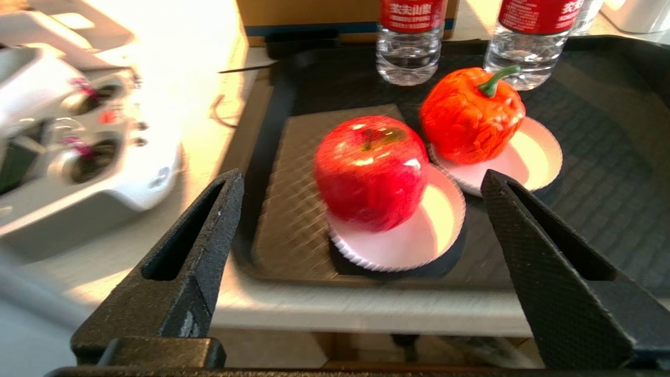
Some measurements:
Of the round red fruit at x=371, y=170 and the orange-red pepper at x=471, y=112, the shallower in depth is the round red fruit.
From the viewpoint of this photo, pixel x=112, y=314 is 7 centimetres away.
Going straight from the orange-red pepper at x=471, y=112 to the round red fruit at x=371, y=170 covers 10 centimetres.
